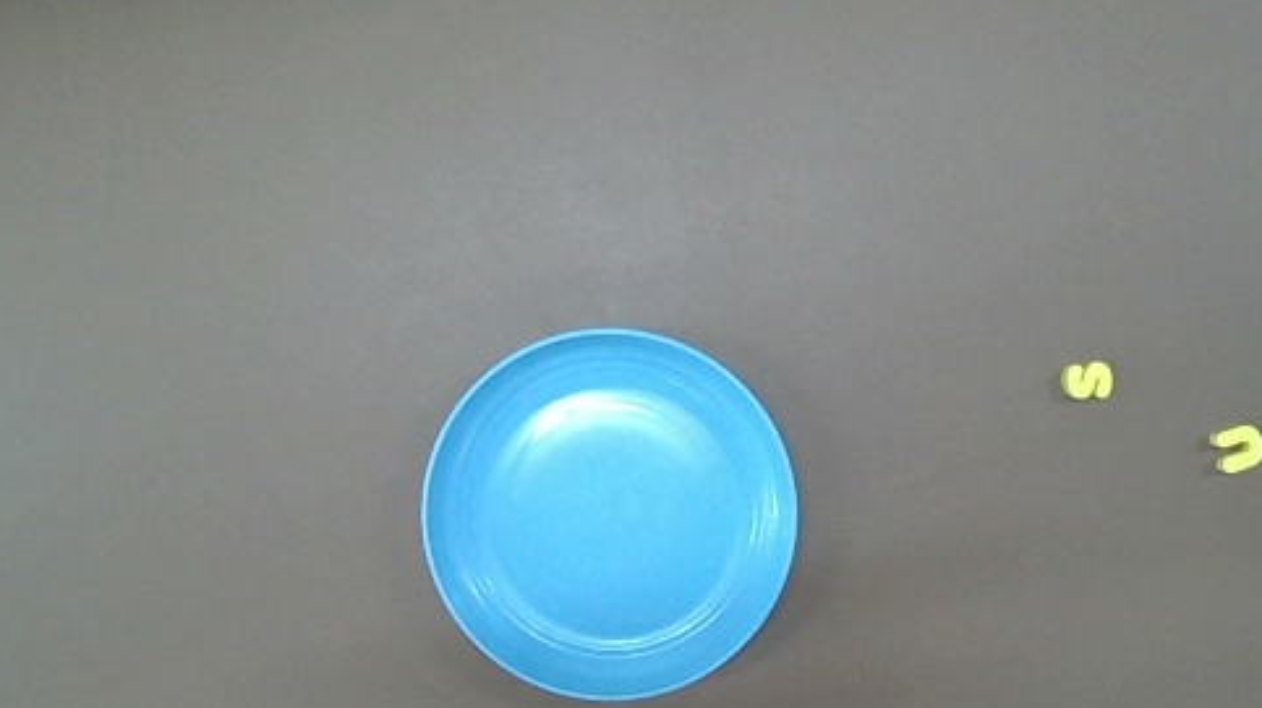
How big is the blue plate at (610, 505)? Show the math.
Real span ~ 19.6 cm
Edge pixels: (424, 514), (795, 514)
Apparent span = 795 - 424 = 371 px
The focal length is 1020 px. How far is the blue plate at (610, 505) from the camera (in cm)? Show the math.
Distance = focal length * real span / apparent span = 1020 * 19.6 / 371 = 53.9 cm
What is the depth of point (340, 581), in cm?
56.2
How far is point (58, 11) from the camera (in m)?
0.535
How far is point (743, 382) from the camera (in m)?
0.551
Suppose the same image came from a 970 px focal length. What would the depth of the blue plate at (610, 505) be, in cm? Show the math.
Distance = focal length * real span / apparent span = 970 * 19.6 / 371 = 51.2 cm
